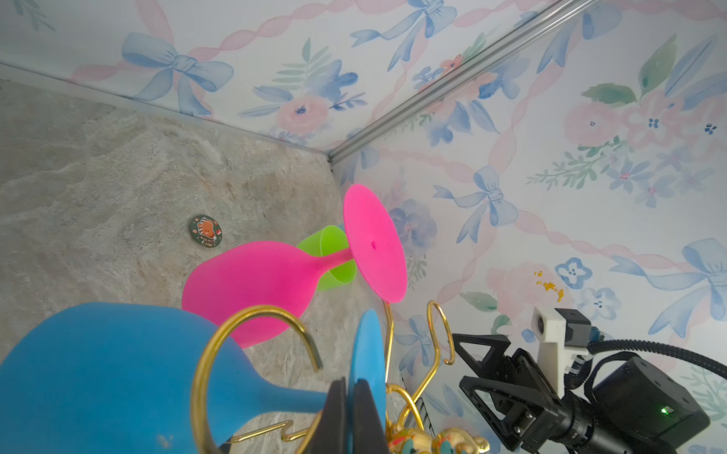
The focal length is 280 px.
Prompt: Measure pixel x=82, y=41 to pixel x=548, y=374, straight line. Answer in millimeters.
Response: 647 mm.

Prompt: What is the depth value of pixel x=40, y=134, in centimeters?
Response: 28.3 cm.

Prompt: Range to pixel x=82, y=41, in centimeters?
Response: 30.6 cm.

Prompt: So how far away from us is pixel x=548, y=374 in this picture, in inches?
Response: 13.3 in.

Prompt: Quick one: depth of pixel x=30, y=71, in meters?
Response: 0.303 m.

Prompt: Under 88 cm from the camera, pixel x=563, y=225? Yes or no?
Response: Yes.

